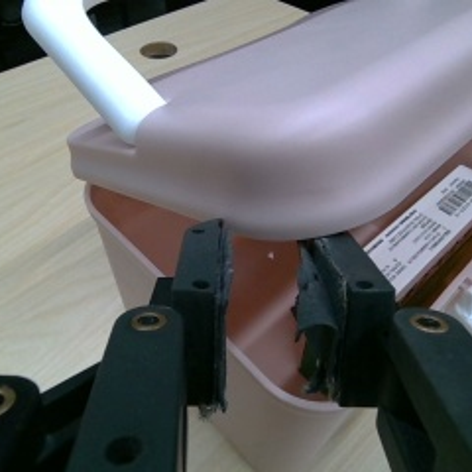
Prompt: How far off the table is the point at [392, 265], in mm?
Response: 95

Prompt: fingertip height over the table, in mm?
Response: 176

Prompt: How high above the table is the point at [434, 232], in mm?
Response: 95

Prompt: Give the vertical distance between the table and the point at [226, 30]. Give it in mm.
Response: 0

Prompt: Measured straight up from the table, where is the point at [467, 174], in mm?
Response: 96

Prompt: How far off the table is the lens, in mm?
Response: 266

